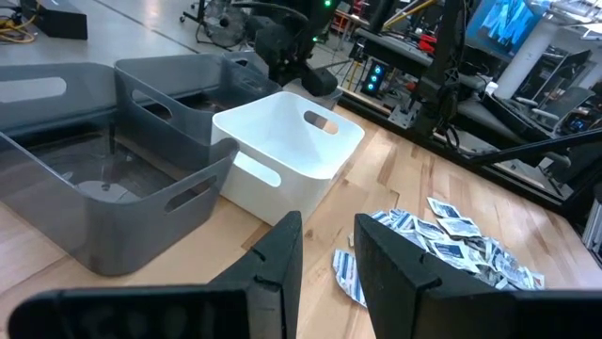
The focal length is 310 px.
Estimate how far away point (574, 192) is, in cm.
65.1
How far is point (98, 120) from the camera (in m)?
0.38
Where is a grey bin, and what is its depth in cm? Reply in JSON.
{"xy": [111, 182], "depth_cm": 34.0}
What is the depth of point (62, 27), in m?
2.16
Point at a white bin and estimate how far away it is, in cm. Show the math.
Position in the image: (266, 166)
Edges: (214, 115), (329, 184)
Size in pixels = √((329 - 214)² + (184 - 115)²) = 134 px
Actual size ≈ 14.0 cm
Distance from the camera = focal length × actual size / size in pixels = 310 × 14.0 / 134 = 32.4 cm
